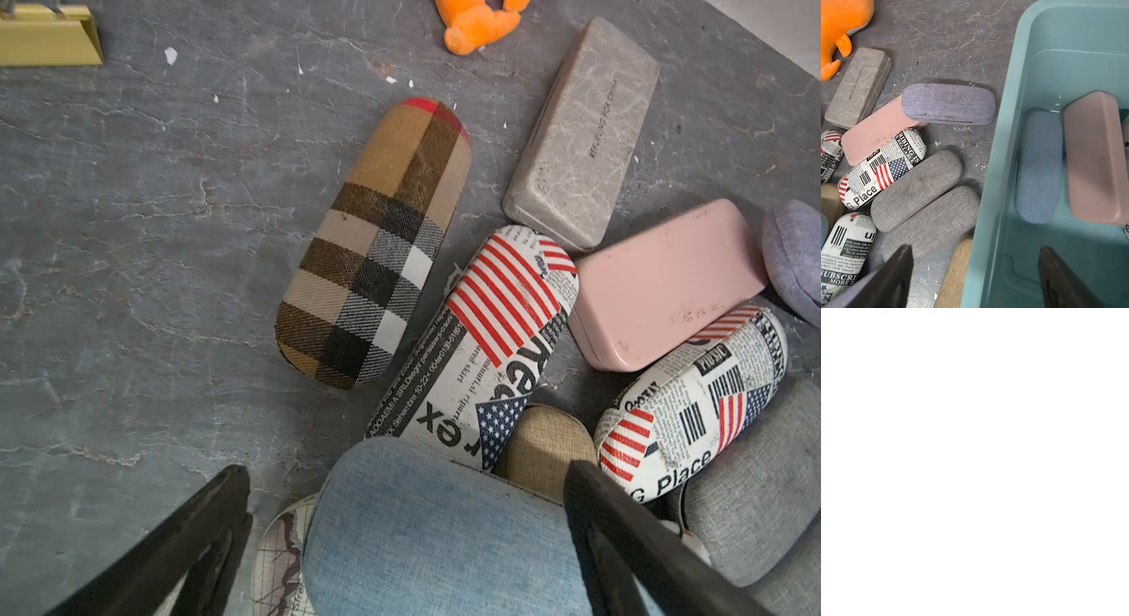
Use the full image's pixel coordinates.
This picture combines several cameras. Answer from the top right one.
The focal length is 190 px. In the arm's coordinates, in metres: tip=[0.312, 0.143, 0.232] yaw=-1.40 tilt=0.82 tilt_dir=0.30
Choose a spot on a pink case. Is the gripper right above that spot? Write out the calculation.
Pink case: pixel (1096, 156)
Where the gripper would land: (987, 243)
Gap right in the image ≈ 0.129 m
Gap up in the image ≈ 0.084 m
Image right, in the arm's axes = (cos(yaw), sin(yaw)) = (cos(-1.40), sin(-1.40)) = (0.170, -0.985)
Image up, in the arm's axes = (-sin(yaw), cos(yaw)) = (0.985, 0.170)
Move = gap right * image right + gap up * image up = 0.129 * (0.170, -0.985) + 0.084 * (0.985, 0.170) = (0.105, -0.113) m
Target = tip + move = (0.312, 0.143) + (0.105, -0.113) = (0.417, 0.030) m
Length of the move = sqrt(0.105^2 + (-0.113)^2) = 0.154 m
Lined up (within 0.02 m)? 0.154 >= 0.02, so no
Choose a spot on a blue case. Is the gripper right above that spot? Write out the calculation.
Blue case: pixel (1039, 165)
Where the gripper would land: (987, 243)
Gap right in the image ≈ 0.064 m
Gap up in the image ≈ 0.083 m
Image right, in the arm's axes = (cos(yaw), sin(yaw)) = (cos(-1.40), sin(-1.40)) = (0.170, -0.985)
Image up, in the arm's axes = (-sin(yaw), cos(yaw)) = (0.985, 0.170)
Move = gap right * image right + gap up * image up = 0.064 * (0.170, -0.985) + 0.083 * (0.985, 0.170) = (0.093, -0.049) m
Target = tip + move = (0.312, 0.143) + (0.093, -0.049) = (0.405, 0.094) m
Length of the move = sqrt(0.093^2 + (-0.049)^2) = 0.105 m
Lined up (within 0.02 m)? 0.105 >= 0.02, so no
